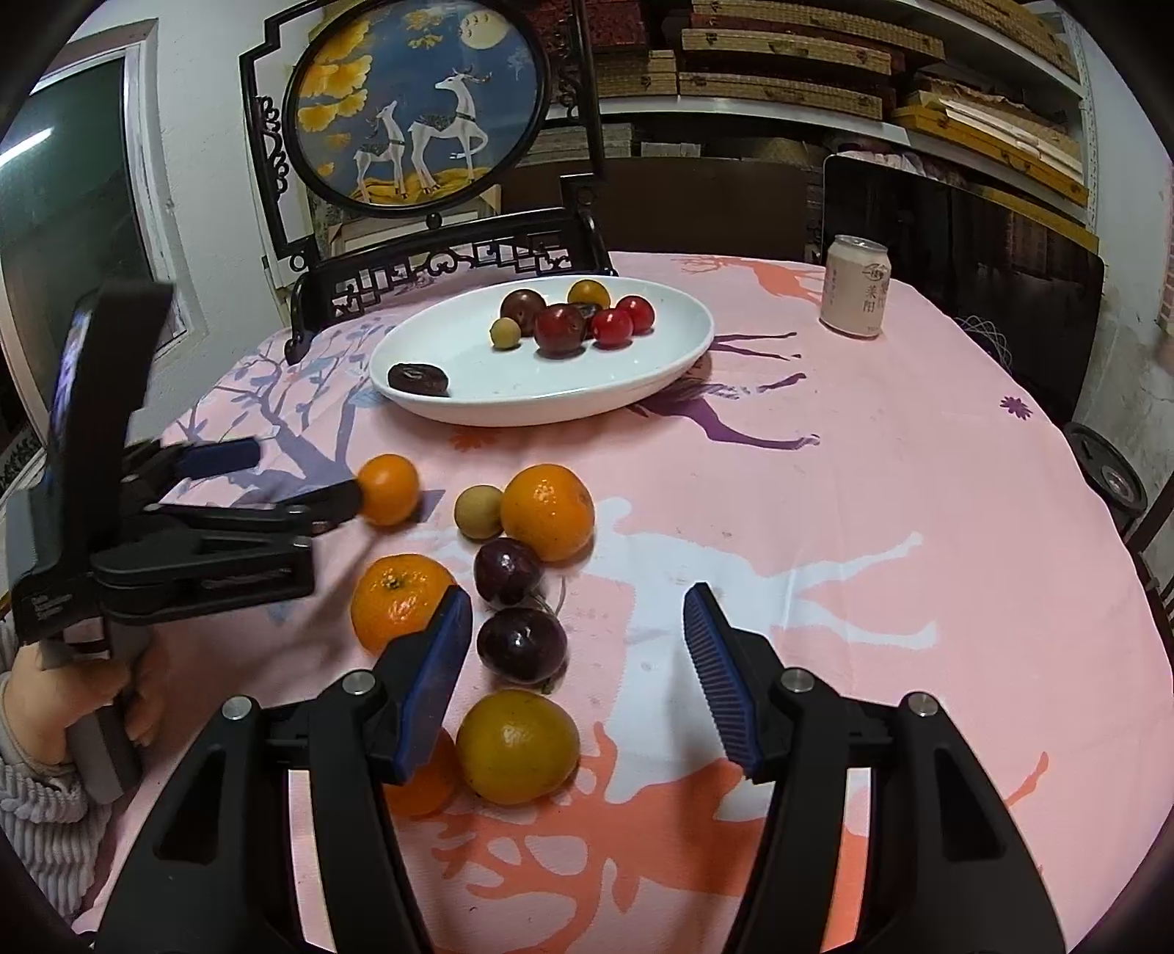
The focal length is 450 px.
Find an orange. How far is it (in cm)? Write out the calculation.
Location: (548, 511)
Edge pixels: (509, 482), (590, 539)
Size in pixels = sqrt((590 - 509)**2 + (539 - 482)**2) = 99 px
Actual size ~ 4.1 cm
Depth = focal length * actual size / size in pixels = 450 * 4.1 / 99 = 18.6 cm
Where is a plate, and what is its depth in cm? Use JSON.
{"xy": [503, 376], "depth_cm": 31.4}
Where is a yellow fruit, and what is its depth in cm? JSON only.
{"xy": [515, 740], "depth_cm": 10.8}
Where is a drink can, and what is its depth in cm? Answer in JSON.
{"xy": [858, 273], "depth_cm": 31.5}
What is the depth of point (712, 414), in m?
0.269
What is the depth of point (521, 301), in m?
0.351
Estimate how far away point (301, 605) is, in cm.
18.1
